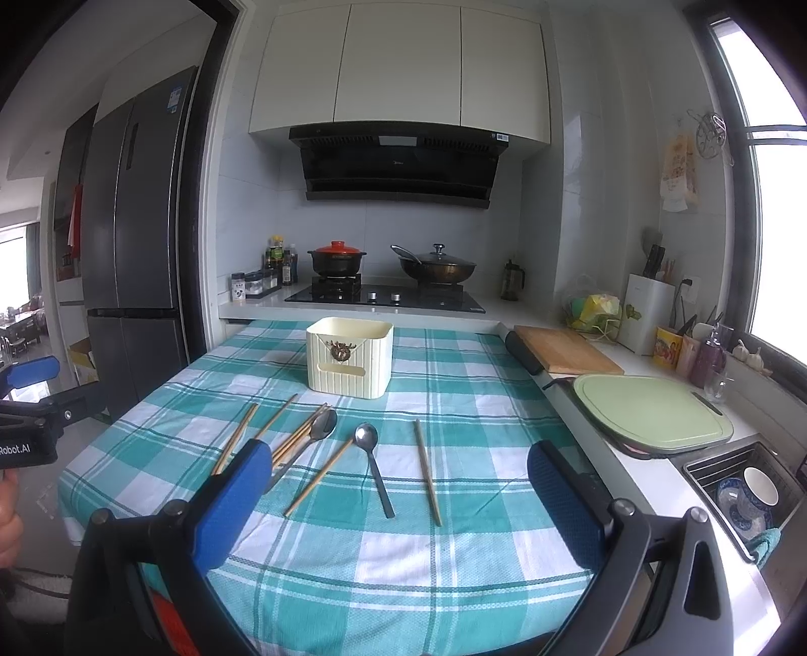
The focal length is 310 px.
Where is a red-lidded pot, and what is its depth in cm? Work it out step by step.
Pixel: (337, 260)
Opposite edges: (312, 258), (361, 258)
Size in pixels = 361 - 312 = 49 px
Actual size: about 20.6 cm
Distance = focal length * actual size / size in pixels = 310 * 20.6 / 49 = 130.3 cm
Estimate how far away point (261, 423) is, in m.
0.496
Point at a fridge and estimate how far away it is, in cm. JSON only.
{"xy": [144, 231], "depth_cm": 87.9}
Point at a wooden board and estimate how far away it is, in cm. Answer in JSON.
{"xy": [561, 351], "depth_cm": 69.7}
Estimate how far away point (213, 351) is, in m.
0.772
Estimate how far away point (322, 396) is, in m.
0.609
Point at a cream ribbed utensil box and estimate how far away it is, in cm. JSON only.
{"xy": [348, 351], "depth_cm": 58.0}
